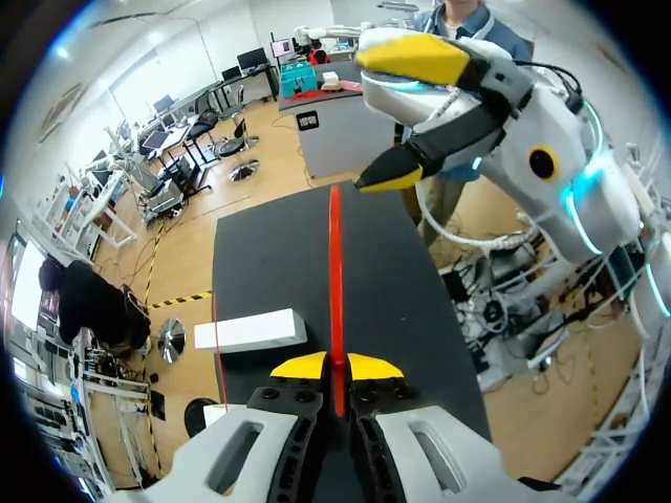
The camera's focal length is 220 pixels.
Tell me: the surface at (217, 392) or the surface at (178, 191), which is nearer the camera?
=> the surface at (217, 392)
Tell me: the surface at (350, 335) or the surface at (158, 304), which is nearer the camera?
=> the surface at (350, 335)
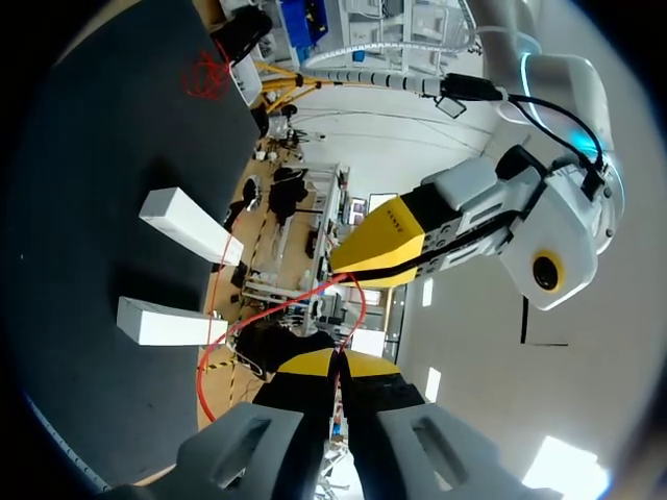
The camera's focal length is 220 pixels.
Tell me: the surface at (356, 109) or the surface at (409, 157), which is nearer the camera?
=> the surface at (356, 109)
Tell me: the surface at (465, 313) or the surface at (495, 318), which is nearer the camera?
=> the surface at (495, 318)
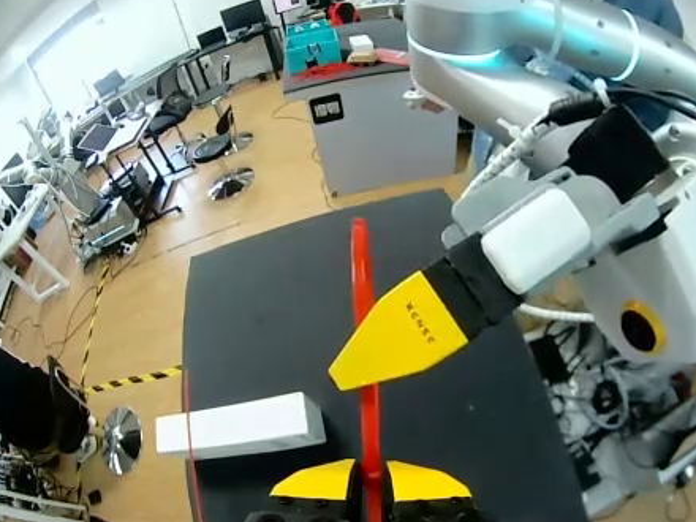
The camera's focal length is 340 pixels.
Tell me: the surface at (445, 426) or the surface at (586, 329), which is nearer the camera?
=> the surface at (445, 426)
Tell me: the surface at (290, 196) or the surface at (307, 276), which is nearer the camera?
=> the surface at (307, 276)
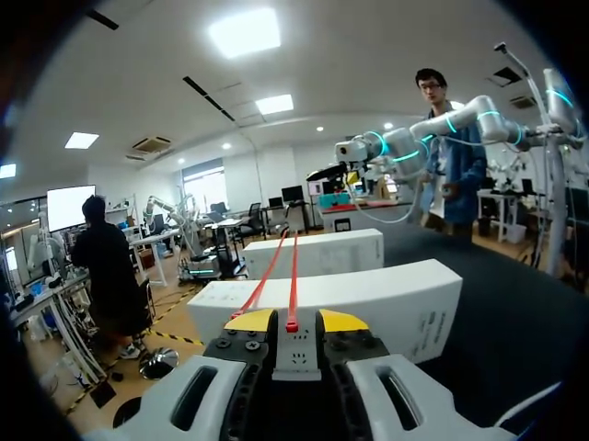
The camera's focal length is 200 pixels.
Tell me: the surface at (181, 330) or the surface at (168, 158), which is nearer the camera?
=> the surface at (181, 330)
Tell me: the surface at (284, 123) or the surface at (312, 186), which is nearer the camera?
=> the surface at (284, 123)
